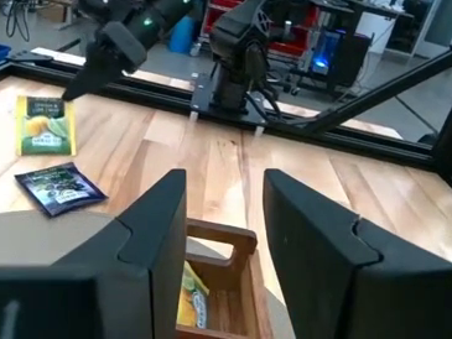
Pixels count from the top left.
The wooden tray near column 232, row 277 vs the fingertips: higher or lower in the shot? lower
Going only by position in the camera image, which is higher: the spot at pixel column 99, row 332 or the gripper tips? the gripper tips
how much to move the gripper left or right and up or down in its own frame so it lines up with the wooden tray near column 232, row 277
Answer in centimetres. right 2.1cm and down 16.0cm
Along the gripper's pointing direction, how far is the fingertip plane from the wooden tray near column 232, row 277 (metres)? 0.147m
